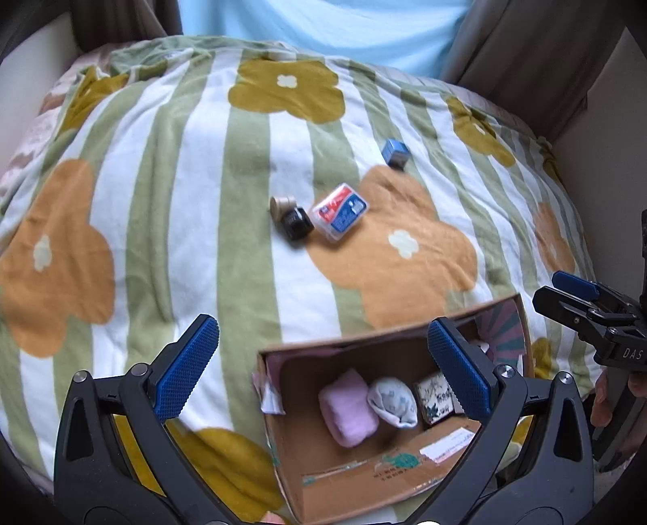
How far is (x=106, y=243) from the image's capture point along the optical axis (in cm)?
23.4

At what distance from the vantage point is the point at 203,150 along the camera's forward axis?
0.316 metres

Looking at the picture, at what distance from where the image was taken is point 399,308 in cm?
30.6

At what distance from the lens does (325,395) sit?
0.708ft

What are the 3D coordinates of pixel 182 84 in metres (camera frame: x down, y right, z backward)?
(-0.356, -0.301, -0.388)

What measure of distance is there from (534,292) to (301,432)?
0.511 meters

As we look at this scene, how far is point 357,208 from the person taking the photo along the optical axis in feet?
1.132

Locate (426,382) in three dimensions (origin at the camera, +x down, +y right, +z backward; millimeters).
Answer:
(163, 129, -260)

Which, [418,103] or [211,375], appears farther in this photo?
[418,103]

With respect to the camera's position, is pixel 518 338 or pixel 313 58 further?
pixel 313 58

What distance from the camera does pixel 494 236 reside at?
1.312 feet

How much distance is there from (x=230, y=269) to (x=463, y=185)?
1.567 feet

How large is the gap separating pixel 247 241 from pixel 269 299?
0.267 feet

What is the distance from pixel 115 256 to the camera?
0.239m

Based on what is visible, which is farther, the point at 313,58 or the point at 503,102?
the point at 503,102

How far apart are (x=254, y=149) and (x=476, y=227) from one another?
402 mm

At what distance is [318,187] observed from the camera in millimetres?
367

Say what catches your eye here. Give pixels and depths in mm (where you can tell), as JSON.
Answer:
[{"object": "red-and-blue card pack", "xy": [340, 212], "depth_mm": 333}, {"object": "small blue box", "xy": [395, 154], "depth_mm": 403}, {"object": "wall", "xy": [607, 162]}, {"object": "open cardboard box", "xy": [324, 465], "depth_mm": 208}, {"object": "wooden cap", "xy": [280, 205], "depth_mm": 319}]
